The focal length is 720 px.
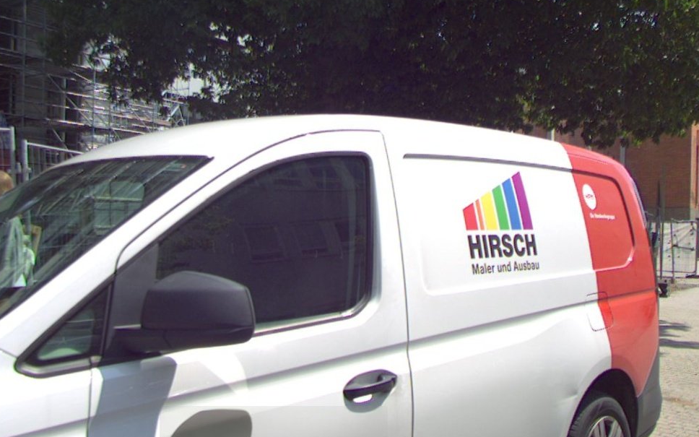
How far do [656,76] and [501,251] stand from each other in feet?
55.4

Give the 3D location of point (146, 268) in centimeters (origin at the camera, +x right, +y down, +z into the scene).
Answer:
(-99, 23, 345)

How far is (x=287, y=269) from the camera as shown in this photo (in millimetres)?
2826

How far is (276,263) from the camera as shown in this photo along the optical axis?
9.81ft

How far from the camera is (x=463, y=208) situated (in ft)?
9.00

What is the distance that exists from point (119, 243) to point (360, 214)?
93cm

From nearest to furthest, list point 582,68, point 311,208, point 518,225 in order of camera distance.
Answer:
point 311,208 → point 518,225 → point 582,68

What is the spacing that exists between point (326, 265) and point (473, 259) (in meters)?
0.56

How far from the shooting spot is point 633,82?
16.8m

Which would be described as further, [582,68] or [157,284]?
[582,68]

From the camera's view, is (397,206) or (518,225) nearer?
(397,206)

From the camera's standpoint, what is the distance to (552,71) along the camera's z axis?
1627cm

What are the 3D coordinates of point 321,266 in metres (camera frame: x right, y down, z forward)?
(-0.10, 0.17, 2.65)

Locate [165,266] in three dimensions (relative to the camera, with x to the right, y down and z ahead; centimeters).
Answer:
(-89, 23, 344)

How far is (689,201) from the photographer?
44742mm

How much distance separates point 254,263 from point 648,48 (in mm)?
15840

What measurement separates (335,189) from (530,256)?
38.9 inches

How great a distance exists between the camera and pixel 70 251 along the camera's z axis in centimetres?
174

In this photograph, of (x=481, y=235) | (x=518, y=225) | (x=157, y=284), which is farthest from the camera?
(x=157, y=284)

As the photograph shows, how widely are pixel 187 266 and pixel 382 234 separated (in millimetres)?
1388

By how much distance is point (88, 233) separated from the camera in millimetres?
1859

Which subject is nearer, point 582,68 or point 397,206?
point 397,206

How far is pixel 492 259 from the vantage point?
9.17ft
